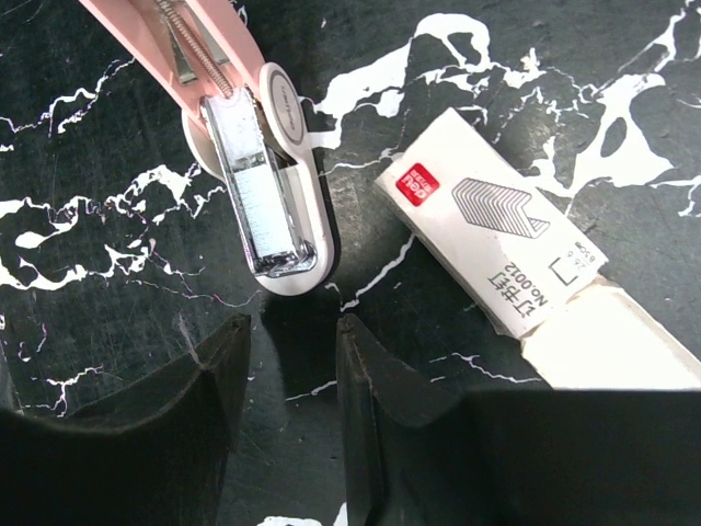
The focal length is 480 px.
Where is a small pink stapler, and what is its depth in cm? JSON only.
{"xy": [186, 38], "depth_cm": 11.5}
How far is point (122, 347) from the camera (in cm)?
18.5
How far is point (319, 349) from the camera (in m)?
0.16
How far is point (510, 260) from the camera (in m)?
0.12
